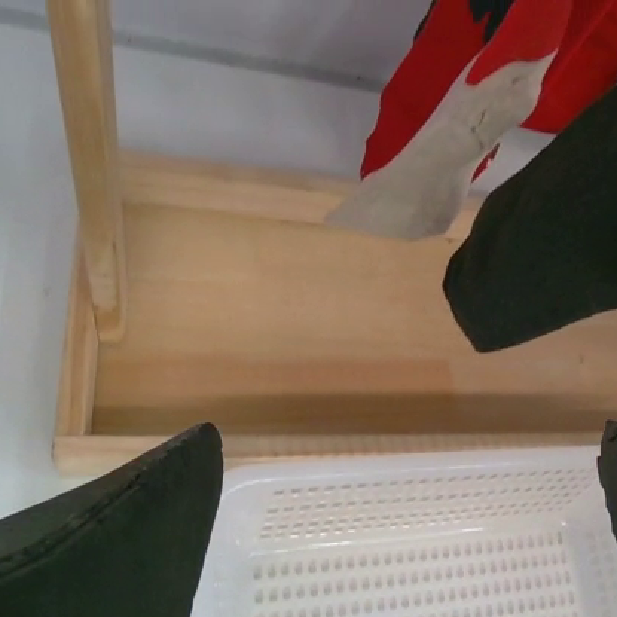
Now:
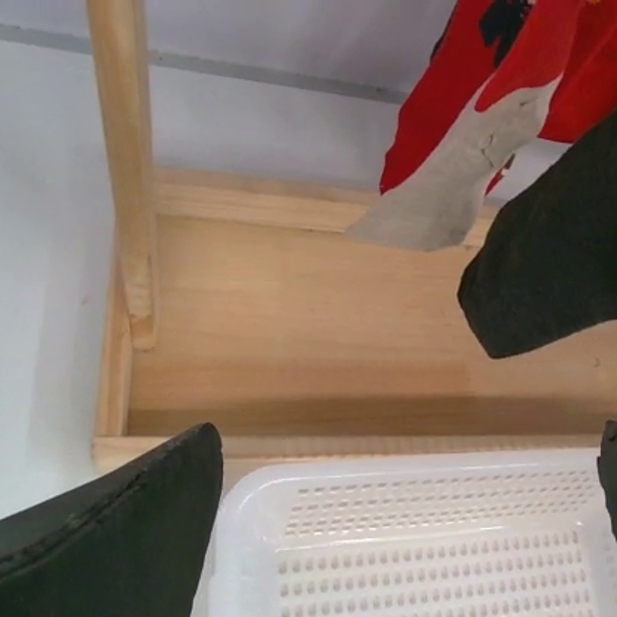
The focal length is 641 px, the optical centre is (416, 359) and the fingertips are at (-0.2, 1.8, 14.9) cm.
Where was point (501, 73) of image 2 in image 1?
[494, 45]
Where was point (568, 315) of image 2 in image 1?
[562, 306]
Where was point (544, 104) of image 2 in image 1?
[537, 83]
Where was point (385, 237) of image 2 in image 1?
[367, 224]
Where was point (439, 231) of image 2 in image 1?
[423, 219]
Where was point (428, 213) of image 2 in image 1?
[412, 200]
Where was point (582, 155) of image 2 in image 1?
[578, 134]
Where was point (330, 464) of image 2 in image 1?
[308, 464]
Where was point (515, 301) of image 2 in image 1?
[504, 291]
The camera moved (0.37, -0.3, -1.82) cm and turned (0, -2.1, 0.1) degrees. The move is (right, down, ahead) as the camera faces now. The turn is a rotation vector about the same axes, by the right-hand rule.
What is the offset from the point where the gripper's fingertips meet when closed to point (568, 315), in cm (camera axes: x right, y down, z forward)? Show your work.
Same point in image 1: (562, 306)
Lens distortion: small
Corrected for the turn = (562, 306) rotated by (0, 2.1, -0.1) degrees = (587, 305)
Shift in x = 587 - 568 = 19 px
Pixels from centre = 587 - 416 = 171 px
Depth = (focal length * move right - pixels from centre * move ahead) / shift = (641 * 0.37 - 171 * (-1.82)) / 19 = (237.17 - (-311.22)) / 19 = 548.39 / 19 = 28.9 cm
Right of the camera = (x - centre x) * depth / focal length = (568 - 416) * 28.9 / 641 = 6.9 cm
Down from the camera = (y - centre y) * depth / focal length = (315 - 359) * 28.9 / 641 = -2.0 cm
Offset = (right, down, depth) - fingertips = (6.9, -2.0, 28.9) - (-0.2, 1.8, 14.9) = (7.1, -3.8, 14.0) cm
Is that point where the fingertips would close? no
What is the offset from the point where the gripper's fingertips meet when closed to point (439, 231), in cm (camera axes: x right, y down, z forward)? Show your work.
Same point in image 1: (423, 219)
Lens distortion: small
Corrected for the turn = (423, 219) rotated by (0, 2.1, -0.1) degrees = (446, 219)
Shift in y = 219 - 231 = -12 px
Pixels from centre = 219 - 359 = -140 px
Depth = (focal length * move down - pixels from centre * move ahead) / shift = (641 * (-0.3) - (-140) * (-1.82)) / (-12) = (-192.3 - 254.8) / (-12) = -447.1 / (-12) = 37.3 cm
Right of the camera = (x - centre x) * depth / focal length = (439 - 416) * 37.3 / 641 = 1.3 cm
Down from the camera = (y - centre y) * depth / focal length = (231 - 359) * 37.3 / 641 = -7.4 cm
Offset = (right, down, depth) - fingertips = (1.3, -7.4, 37.3) - (-0.2, 1.8, 14.9) = (1.5, -9.2, 22.4) cm
Is that point where the fingertips would close? no
